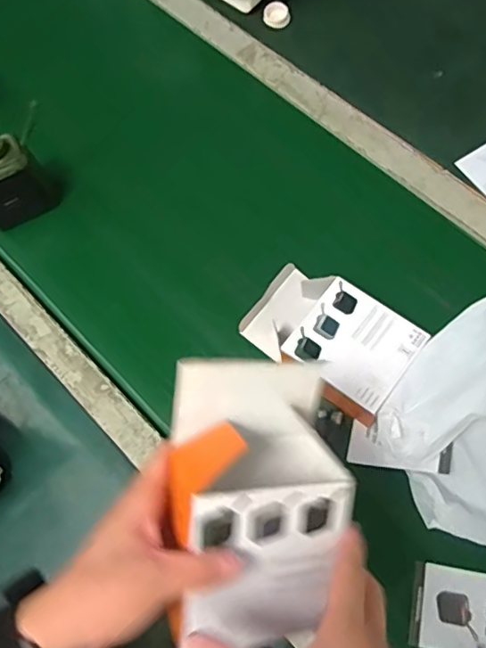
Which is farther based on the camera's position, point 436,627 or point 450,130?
point 450,130

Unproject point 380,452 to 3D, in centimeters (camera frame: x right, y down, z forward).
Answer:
(13.6, 12.7, 53.9)

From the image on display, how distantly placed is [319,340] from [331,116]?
0.32m

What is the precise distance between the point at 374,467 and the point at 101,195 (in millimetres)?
528

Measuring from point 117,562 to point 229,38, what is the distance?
0.69 meters

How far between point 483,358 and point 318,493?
0.24 metres

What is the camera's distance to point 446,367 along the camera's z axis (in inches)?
20.19

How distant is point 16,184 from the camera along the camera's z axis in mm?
648

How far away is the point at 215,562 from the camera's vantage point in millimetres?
316

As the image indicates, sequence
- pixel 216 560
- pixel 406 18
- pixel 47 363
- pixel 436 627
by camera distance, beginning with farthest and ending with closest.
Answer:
pixel 406 18 → pixel 47 363 → pixel 436 627 → pixel 216 560

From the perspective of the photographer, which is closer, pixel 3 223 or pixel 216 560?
pixel 216 560

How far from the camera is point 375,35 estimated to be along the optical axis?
28.63 inches

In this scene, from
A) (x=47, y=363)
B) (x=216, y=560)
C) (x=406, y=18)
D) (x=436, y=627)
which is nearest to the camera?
(x=216, y=560)

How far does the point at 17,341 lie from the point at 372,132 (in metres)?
0.48

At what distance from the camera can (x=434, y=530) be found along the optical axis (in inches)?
19.65

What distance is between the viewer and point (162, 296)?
853mm

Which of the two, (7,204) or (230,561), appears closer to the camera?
(230,561)

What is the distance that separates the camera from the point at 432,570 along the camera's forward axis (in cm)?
50.3

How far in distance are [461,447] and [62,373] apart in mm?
423

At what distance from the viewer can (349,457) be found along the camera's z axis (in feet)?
1.79

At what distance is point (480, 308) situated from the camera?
515 millimetres

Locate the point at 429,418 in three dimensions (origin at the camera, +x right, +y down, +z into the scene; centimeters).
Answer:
(16.9, 8.6, 49.1)

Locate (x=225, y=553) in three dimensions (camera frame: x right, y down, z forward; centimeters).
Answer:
(-0.9, 13.1, 31.8)
